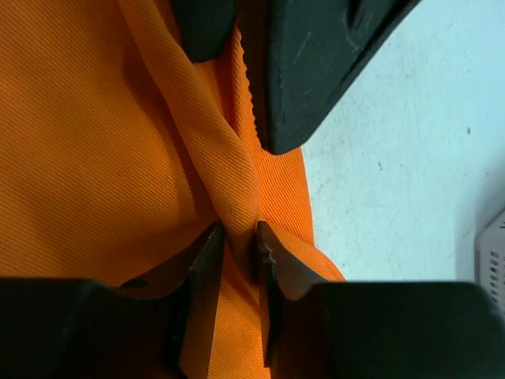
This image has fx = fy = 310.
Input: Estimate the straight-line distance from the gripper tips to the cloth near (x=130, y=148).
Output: 6.0 centimeters
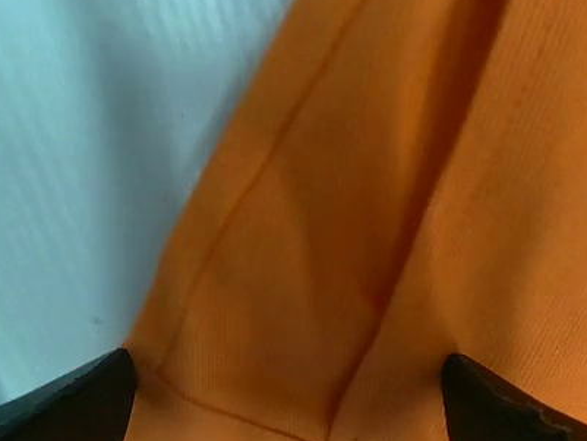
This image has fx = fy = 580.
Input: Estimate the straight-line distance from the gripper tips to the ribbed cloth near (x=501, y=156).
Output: 7.3 centimeters
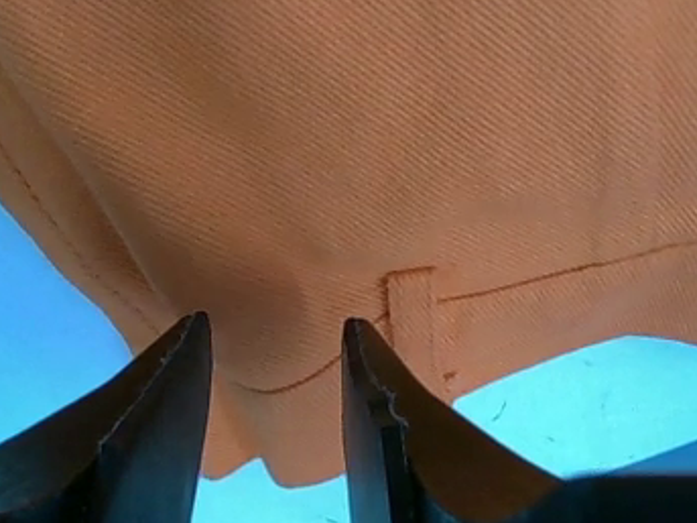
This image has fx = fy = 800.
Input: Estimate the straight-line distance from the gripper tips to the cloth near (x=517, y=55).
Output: 6.6 centimeters
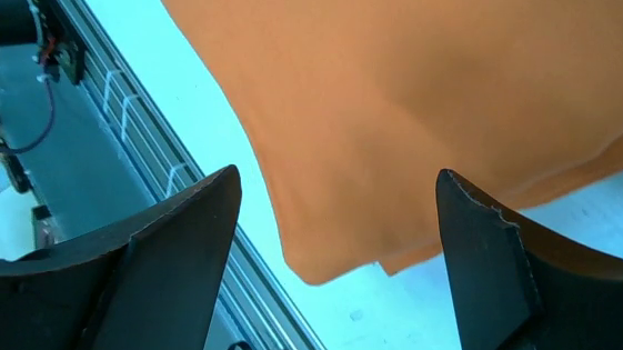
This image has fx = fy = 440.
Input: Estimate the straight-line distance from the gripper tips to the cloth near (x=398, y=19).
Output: 7.7 centimeters
